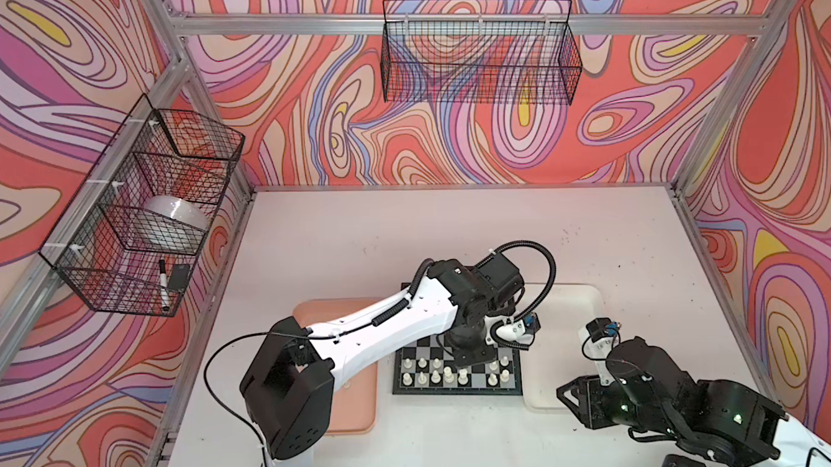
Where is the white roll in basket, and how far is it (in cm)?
(171, 222), 71.1 cm
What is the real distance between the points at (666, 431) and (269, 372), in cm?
46.7
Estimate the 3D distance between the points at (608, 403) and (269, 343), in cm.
44.8
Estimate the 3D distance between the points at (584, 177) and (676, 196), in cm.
26.4
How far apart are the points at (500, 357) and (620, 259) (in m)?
0.413
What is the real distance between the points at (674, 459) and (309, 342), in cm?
58.2
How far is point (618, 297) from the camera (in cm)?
103.4
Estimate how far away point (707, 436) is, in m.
0.495
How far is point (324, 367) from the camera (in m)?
0.452
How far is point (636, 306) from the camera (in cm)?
101.3
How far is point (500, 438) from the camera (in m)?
0.836
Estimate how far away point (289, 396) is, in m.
0.453
